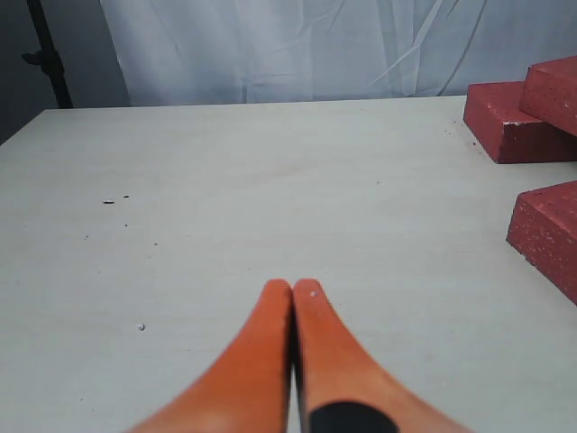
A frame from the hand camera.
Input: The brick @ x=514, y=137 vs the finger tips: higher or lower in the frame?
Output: The brick @ x=514, y=137 is higher in the frame.
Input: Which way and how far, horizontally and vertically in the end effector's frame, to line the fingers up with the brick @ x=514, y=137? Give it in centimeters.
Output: Move the gripper 23.8 cm right and 3.6 cm down.
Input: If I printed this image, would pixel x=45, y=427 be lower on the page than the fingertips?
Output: Yes.
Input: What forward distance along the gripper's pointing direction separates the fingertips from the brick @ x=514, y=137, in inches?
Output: I'd say 14.3 in.
